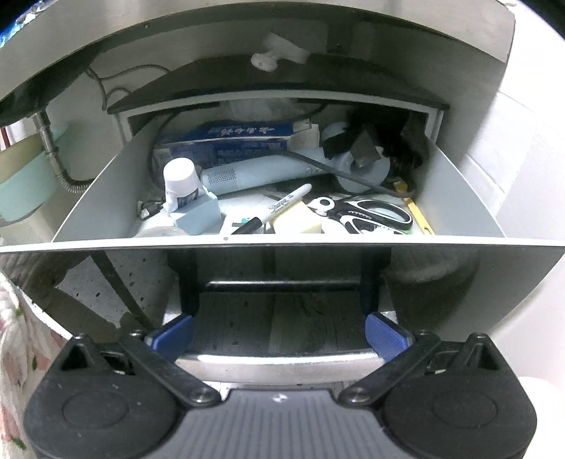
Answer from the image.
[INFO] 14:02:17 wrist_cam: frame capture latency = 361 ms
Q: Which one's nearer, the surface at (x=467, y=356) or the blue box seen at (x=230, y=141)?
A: the surface at (x=467, y=356)
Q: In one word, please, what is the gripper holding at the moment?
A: Nothing
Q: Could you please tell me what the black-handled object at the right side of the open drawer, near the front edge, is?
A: A pair of scissors
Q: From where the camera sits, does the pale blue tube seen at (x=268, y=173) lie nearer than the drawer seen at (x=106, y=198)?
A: no
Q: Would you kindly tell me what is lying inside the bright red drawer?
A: The drawer is actually grey rather than bright red, and it holds assorted items such as scissors and a marker.
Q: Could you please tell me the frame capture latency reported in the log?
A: 361 ms
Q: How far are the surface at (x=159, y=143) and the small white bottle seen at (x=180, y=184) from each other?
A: ~17 cm
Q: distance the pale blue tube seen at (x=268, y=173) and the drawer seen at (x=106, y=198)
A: ~20 cm
